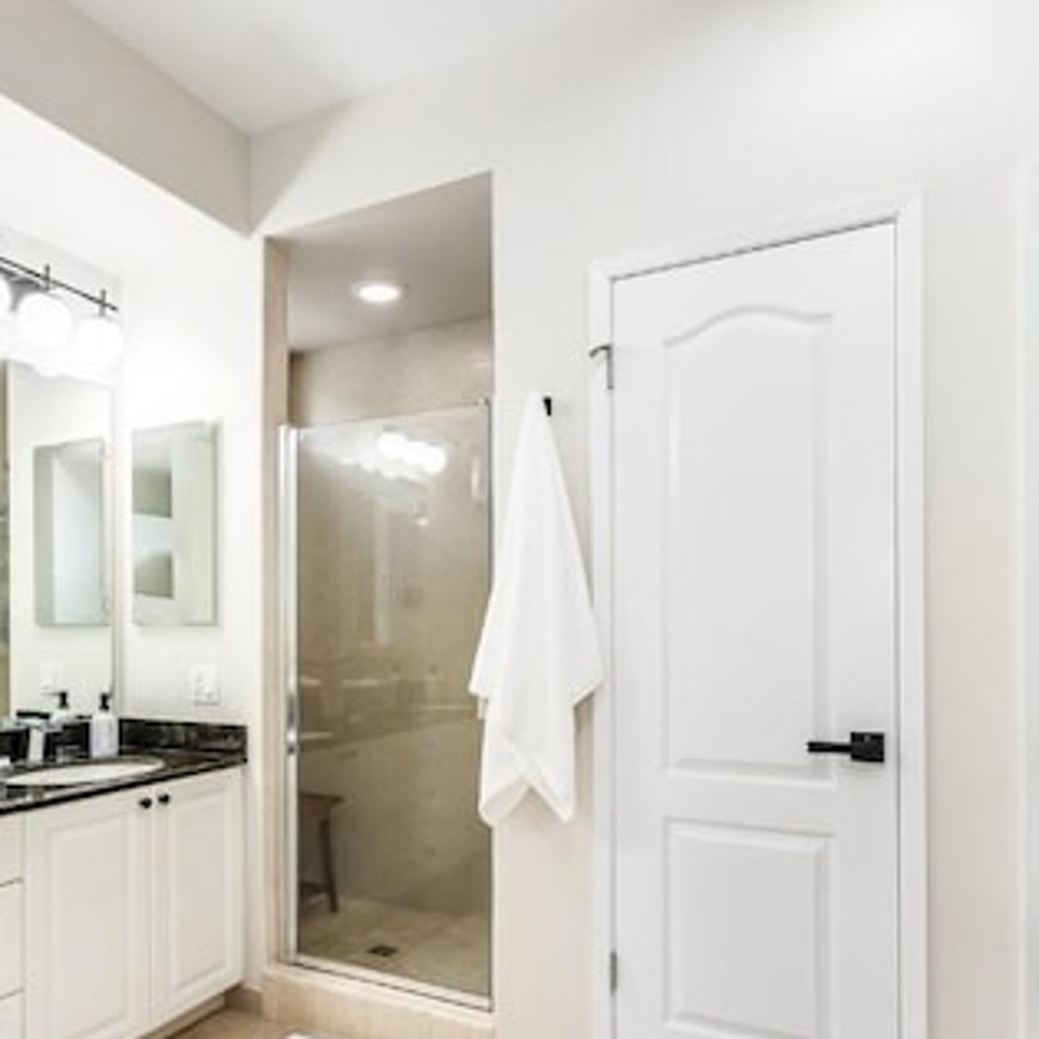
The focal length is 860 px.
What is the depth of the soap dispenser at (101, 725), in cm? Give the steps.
Edge pixels: (103, 691), (103, 759)
Actual size ≈ 22.8 cm
Size in pixels = 759 - 691 = 68 px
Distance from the camera = focal length * actual size / size in pixels = 860 * 22.8 / 68 = 288.4 cm
